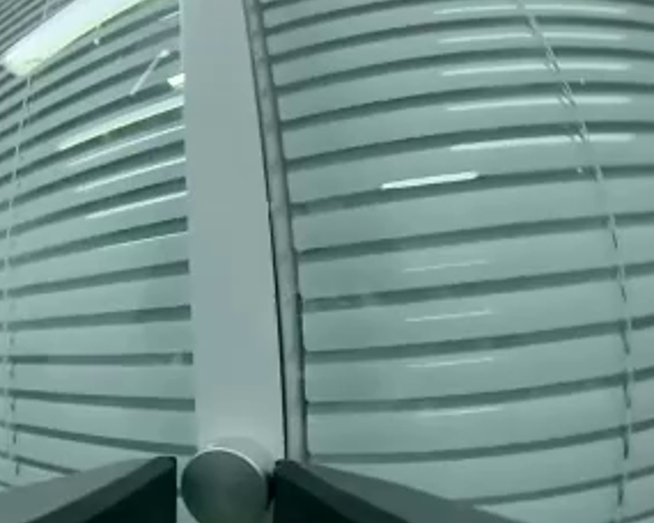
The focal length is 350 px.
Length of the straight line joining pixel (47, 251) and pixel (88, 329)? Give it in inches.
2.5
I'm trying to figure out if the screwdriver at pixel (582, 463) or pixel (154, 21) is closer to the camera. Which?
Screwdriver not visible.
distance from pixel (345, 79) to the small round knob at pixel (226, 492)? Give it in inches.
7.5
